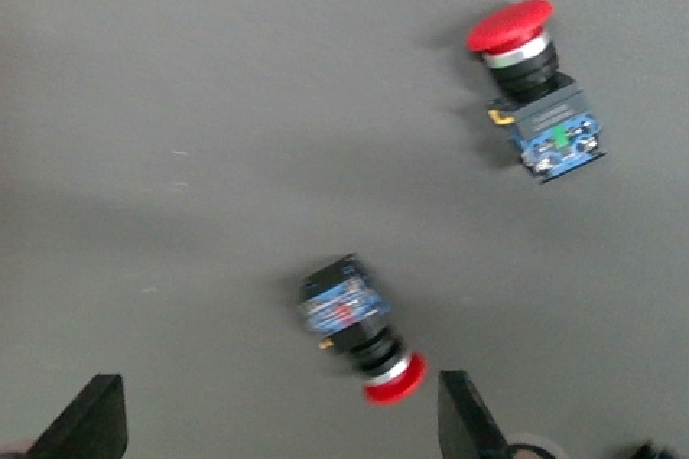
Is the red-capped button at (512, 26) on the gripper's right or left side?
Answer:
Right.
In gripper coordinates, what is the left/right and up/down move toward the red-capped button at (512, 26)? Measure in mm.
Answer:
91 mm to the right and 128 mm up.
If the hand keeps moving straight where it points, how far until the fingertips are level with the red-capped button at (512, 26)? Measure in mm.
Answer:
83 mm.
